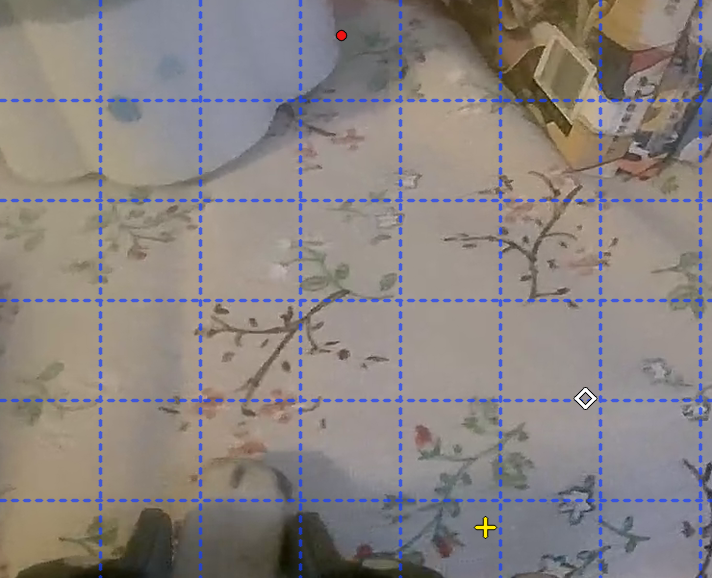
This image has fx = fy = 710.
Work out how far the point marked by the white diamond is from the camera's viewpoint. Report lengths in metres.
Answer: 0.177 m
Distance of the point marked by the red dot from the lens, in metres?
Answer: 0.286 m
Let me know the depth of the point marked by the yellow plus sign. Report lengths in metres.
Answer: 0.158 m
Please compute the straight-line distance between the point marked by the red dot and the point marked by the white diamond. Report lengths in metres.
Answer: 0.182 m
